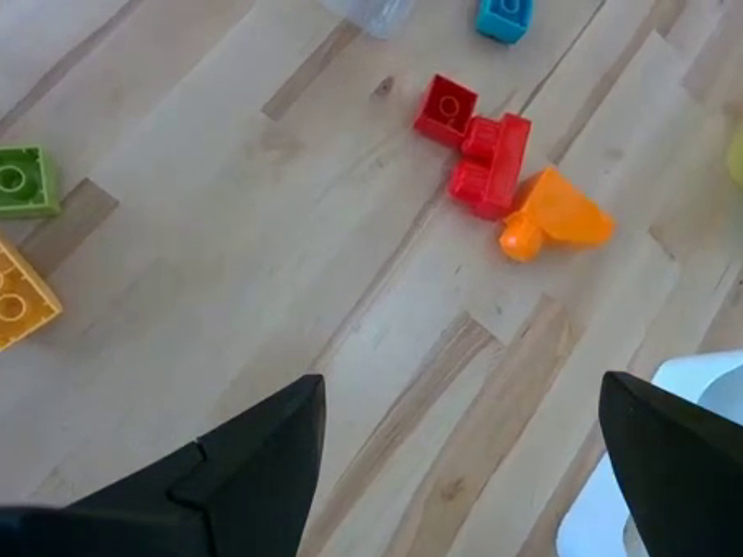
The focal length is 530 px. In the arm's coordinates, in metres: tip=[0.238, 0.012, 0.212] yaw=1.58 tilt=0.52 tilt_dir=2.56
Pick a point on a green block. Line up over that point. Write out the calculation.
Green block: pixel (10, 178)
Where the gripper would land: (324, 360)
Offset right in the picture ≈ -0.163 m
Offset up in the picture ≈ 0.095 m
Picture right, in the arm's axes = (cos(yaw), sin(yaw)) = (cos(1.58), sin(1.58)) = (-0.009, 1.000)
Picture up, in the arm's axes = (-sin(yaw), cos(yaw)) = (-1.000, -0.009)
Move = offset right × picture right + offset up × picture up = -0.163 × (-0.009, 1.000) + 0.095 × (-1.000, -0.009) = (-0.094, -0.164) m
Target = tip + move = (0.238, 0.012) + (-0.094, -0.164) = (0.144, -0.152) m
Length of the move = √((-0.094)² + (-0.164)²) = 0.189 m
Lined up before the move (within 0.02 m)? 0.189 ≥ 0.02, so no
